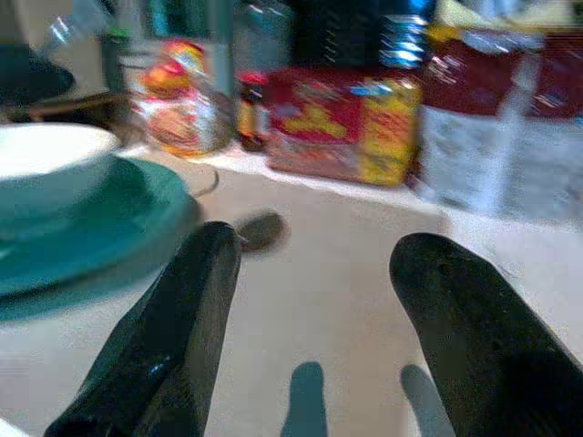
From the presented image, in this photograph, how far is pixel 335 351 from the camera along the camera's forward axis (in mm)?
212

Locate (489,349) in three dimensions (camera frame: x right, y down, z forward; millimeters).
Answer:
(33, 22, 61)

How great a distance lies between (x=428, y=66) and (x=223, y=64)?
0.321 meters

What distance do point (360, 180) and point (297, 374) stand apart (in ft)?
0.930

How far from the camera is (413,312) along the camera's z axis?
9.2 cm

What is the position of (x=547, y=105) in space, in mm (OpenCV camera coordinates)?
(229, -98, 331)

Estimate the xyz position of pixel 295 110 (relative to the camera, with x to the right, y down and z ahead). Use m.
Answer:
(0.004, -0.122, 0.435)

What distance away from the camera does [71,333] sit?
0.217 metres

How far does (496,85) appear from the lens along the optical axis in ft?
1.111

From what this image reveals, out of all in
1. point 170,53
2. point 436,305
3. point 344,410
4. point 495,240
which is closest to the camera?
point 436,305

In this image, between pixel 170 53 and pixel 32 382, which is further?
pixel 170 53

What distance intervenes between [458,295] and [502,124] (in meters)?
0.338

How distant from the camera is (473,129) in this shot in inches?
13.97

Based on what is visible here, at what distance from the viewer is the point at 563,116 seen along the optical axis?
1.079ft

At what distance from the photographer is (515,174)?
0.362 meters

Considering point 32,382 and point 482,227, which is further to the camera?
point 482,227

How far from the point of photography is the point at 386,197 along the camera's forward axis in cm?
42.1

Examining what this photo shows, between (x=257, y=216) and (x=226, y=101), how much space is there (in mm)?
271

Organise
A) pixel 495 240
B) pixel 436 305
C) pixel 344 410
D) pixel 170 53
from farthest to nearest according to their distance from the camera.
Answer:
pixel 170 53, pixel 495 240, pixel 344 410, pixel 436 305

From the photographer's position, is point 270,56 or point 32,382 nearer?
point 32,382

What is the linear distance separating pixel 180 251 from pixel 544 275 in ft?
1.000

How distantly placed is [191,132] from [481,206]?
0.367m

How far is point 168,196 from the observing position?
0.323 m
